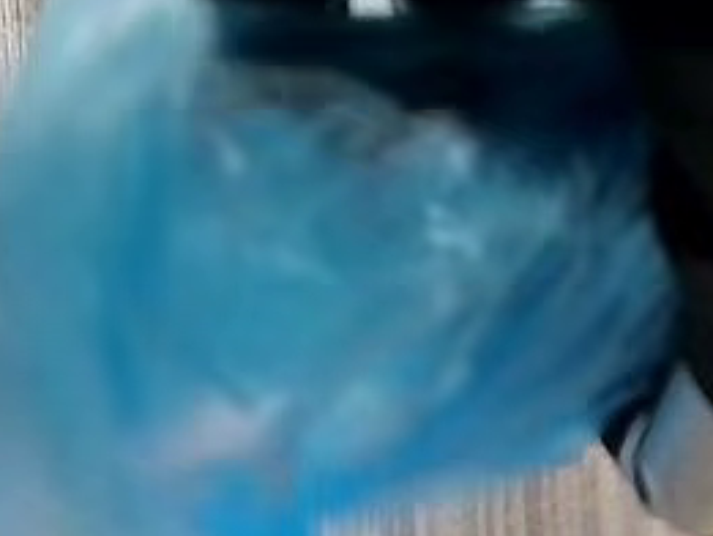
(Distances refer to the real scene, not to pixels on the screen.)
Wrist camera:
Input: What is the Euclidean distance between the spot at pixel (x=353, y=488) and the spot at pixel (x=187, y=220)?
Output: 4.1 centimeters
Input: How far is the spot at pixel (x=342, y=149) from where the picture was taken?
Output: 8.5 centimeters
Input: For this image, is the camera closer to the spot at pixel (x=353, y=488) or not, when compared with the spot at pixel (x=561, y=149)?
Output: No
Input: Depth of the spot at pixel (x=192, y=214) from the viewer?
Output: 9.0 centimeters
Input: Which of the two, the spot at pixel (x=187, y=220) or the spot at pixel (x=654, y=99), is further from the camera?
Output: The spot at pixel (x=187, y=220)
